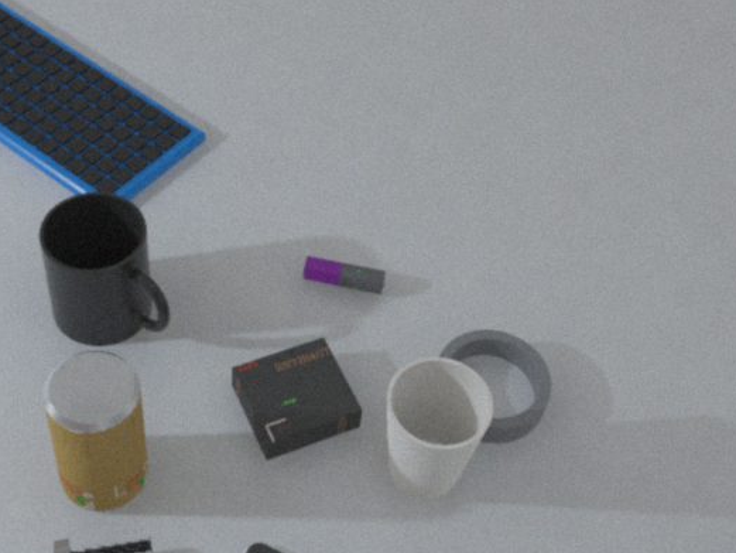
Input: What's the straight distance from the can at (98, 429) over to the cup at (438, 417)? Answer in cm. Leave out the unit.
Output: 27.2
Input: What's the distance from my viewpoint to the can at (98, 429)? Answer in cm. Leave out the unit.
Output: 82.3
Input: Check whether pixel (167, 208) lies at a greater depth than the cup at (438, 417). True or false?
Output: True
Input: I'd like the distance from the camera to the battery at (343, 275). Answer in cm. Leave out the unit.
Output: 105.0
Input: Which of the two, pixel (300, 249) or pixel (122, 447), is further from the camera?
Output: pixel (300, 249)
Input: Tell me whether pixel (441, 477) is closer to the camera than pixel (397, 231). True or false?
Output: True
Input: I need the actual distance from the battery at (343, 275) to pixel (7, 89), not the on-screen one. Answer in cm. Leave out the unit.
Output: 38.4
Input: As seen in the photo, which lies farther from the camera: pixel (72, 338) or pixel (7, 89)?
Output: pixel (7, 89)
